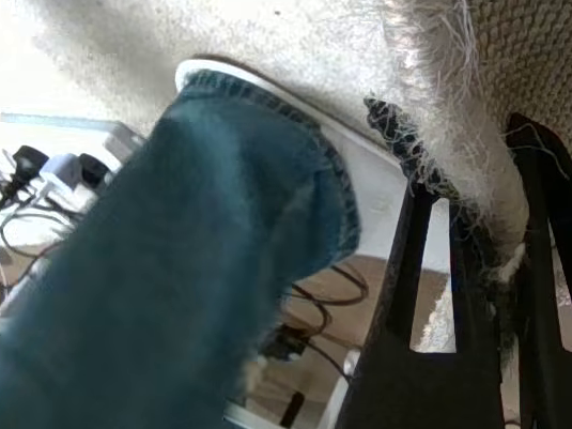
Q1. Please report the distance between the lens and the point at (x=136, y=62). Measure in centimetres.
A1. 58.4 centimetres

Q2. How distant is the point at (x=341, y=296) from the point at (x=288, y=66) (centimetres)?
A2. 47.1 centimetres

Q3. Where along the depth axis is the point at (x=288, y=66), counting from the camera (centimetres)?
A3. 49.0 centimetres

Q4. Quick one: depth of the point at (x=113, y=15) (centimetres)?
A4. 53.5 centimetres

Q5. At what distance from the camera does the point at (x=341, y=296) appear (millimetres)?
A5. 906 millimetres

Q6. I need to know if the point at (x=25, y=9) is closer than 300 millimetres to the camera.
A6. No

